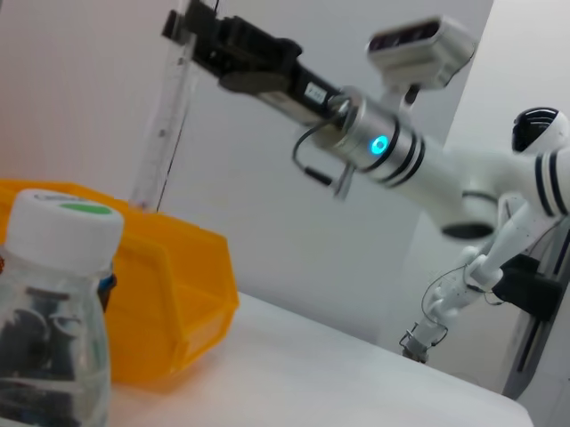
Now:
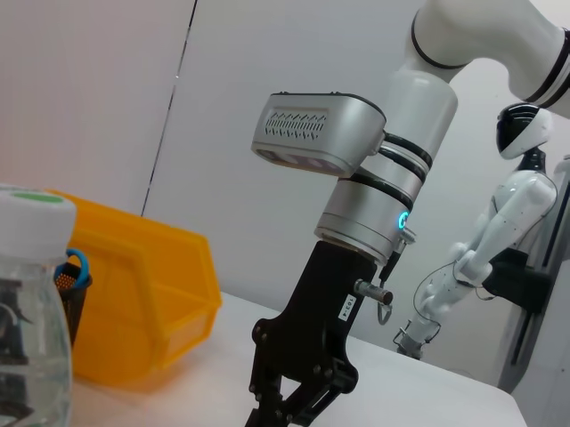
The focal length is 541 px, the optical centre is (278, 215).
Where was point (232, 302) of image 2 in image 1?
[249, 303]
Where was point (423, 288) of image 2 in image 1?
[431, 291]
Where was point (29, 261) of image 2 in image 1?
[77, 274]
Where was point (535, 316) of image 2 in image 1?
[544, 324]
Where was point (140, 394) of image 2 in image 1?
[157, 394]
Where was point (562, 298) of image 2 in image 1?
out of view
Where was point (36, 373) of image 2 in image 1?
[78, 388]
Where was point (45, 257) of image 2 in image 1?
[92, 270]
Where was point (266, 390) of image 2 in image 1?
moved
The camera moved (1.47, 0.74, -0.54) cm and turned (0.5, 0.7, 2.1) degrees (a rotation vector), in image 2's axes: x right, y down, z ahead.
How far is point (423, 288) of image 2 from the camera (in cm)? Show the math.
Match in image 1: (431, 291)
Lens distortion: small
With the camera's turn undone = (431, 291) rotated by (-0.5, -0.7, -2.1) degrees = (427, 290)
Disparity in x = 427 − 423 = 4 px, too small to triangulate
Depth ≈ 206.0 cm
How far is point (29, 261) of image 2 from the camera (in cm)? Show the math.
Match in image 1: (77, 274)
Lens distortion: small
With the camera's turn undone = (77, 274) rotated by (-0.5, -0.7, -2.1) degrees = (72, 287)
Disparity in x = 72 − 29 = 43 px
Pixels from centre = 72 − 278 = -206 px
Depth = (focal length × move right − pixels from centre × move ahead) / disparity = (541 × 1.47 − (-206) × (-0.54)) / 43 = (795.27 − 111.24) / 43 = 684.03 / 43 = 15.9 cm
